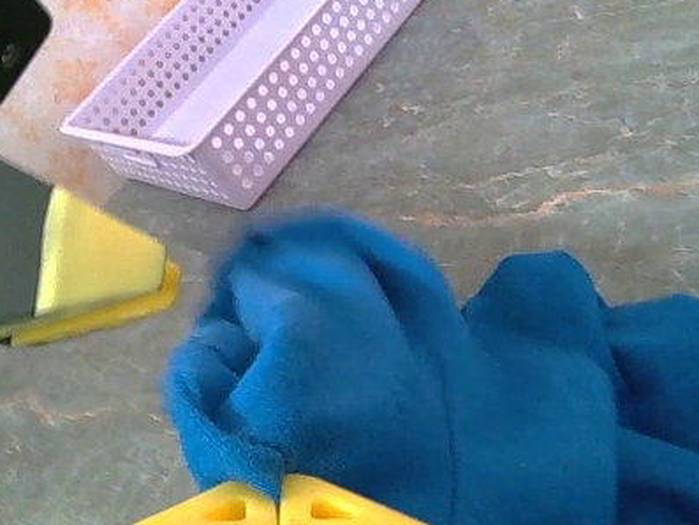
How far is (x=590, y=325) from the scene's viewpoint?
295 millimetres

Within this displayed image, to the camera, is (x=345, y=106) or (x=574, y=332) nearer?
(x=574, y=332)

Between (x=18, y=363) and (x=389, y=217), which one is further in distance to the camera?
(x=18, y=363)

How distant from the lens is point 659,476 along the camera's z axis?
0.243 m

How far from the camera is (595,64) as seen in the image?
1.597 feet

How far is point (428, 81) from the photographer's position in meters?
0.565

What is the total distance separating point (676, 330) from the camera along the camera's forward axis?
0.929ft

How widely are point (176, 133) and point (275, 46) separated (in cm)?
14.1

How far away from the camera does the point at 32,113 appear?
26.63 inches

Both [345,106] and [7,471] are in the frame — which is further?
[345,106]

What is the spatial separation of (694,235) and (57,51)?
60.3 cm

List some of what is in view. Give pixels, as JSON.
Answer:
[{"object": "inside-out t-shirt", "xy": [557, 399]}]

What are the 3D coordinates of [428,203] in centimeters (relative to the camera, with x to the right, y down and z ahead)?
(5.2, -4.0, 47.4)

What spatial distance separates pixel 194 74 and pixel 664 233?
1.796ft

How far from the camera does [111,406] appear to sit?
1.606 ft

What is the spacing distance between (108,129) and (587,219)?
0.500 m

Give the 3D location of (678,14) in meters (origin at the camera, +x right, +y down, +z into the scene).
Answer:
(0.220, -0.167, 0.481)

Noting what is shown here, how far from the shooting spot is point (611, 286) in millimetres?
372
